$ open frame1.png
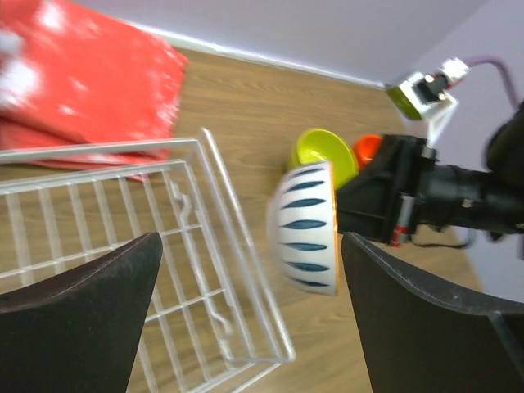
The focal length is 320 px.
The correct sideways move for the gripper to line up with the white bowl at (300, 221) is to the right.
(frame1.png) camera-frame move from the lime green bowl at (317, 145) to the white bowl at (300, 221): 0.07 m left, 0.11 m down and 0.34 m back
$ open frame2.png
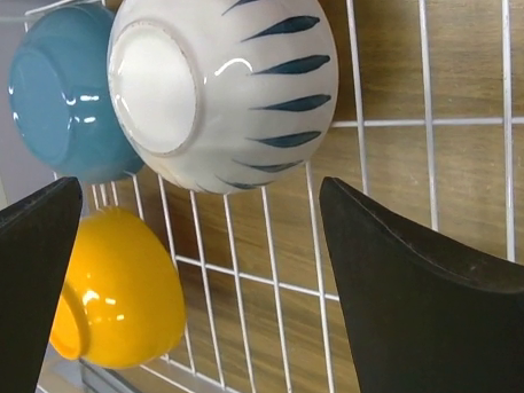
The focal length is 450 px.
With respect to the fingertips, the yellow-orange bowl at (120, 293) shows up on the left side of the frame.
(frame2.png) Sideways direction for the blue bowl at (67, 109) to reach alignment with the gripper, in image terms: right.
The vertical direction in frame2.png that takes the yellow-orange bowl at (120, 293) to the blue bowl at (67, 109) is up.
